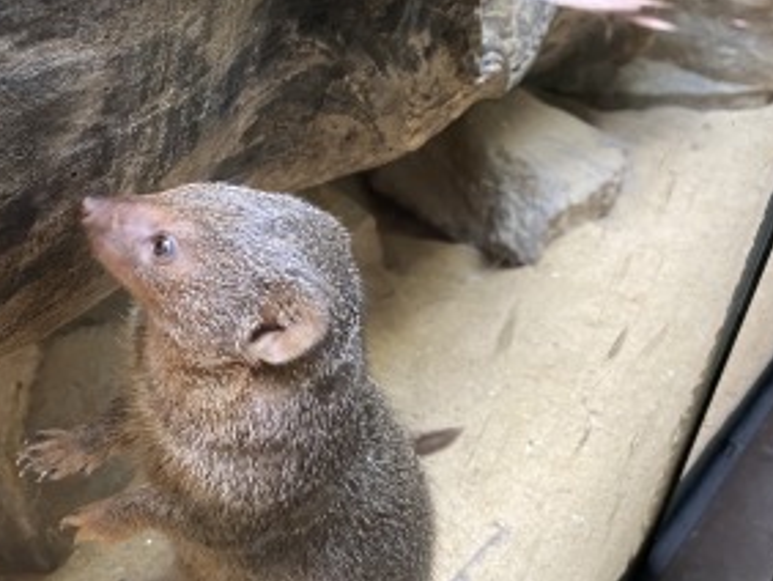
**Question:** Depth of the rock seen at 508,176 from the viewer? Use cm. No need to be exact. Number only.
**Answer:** 94

